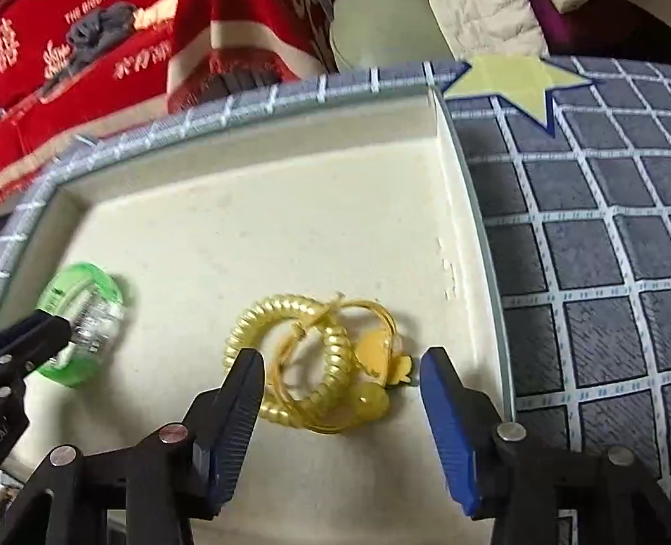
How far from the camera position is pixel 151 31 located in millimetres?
866

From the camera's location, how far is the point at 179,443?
0.072 m

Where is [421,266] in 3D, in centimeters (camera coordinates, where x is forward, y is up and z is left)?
(16.8, 0.3, -3.7)

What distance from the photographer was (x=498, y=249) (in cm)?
16.3

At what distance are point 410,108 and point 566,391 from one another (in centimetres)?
15.7

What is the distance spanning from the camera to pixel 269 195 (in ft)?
0.702

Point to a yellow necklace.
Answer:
[376,354]

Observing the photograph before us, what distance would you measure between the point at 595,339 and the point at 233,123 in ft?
0.717

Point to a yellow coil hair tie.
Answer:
[287,348]

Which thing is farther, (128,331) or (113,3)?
(113,3)

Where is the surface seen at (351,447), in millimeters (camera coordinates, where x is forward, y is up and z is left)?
(132, -64, -6)

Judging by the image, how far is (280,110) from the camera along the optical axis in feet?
0.681

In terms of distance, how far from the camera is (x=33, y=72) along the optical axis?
1.190m

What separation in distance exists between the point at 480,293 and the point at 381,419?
2.29 inches

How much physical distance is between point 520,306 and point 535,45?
364 mm

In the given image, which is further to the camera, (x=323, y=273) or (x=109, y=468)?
(x=323, y=273)

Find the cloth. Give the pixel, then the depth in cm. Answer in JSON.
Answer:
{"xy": [668, 272], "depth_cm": 13.1}

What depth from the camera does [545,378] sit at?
128 millimetres

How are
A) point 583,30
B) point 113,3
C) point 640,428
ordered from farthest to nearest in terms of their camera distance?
point 113,3 → point 583,30 → point 640,428

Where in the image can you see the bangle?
[91, 316]

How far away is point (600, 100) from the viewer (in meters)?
0.198
